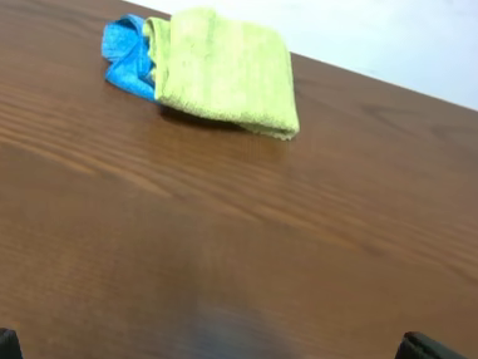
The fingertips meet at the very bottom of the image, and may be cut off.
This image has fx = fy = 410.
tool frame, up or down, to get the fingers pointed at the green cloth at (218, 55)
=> up
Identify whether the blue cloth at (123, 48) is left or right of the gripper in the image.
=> left
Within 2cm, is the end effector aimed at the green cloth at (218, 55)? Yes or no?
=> no
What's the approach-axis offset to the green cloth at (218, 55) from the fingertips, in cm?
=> 34.3cm
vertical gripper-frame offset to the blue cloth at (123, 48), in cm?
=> up: 3.4cm
